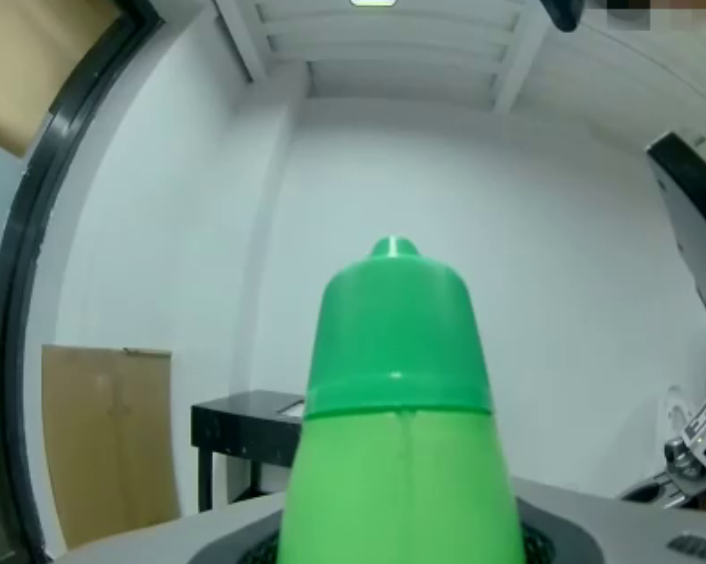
Question: Would you say the spot at pixel (x=582, y=280) lies more than 0.6 metres from where the camera is? Format: JSON
Answer: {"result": true}

Question: Along the viewing direction, how far away is the spot at pixel (x=274, y=139) in m? Format: JSON
Answer: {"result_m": 1.41}

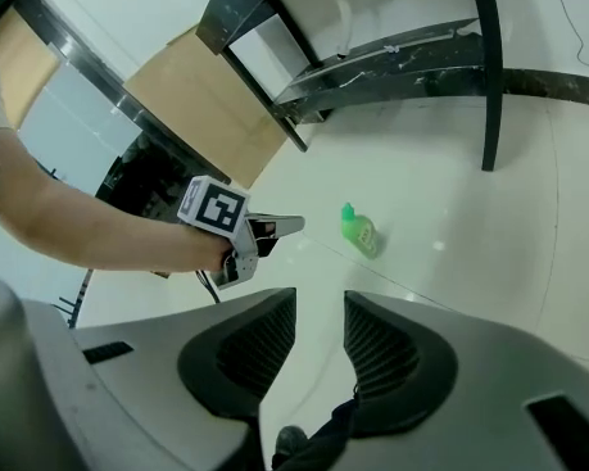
Question: Would you say the bottle @ (x=359, y=234) lies more than 0.26 metres from where the camera is? Format: JSON
Answer: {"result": true}

Question: Along the viewing direction, how far away is the spot at pixel (x=350, y=82) in m? Format: JSON
Answer: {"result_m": 0.45}

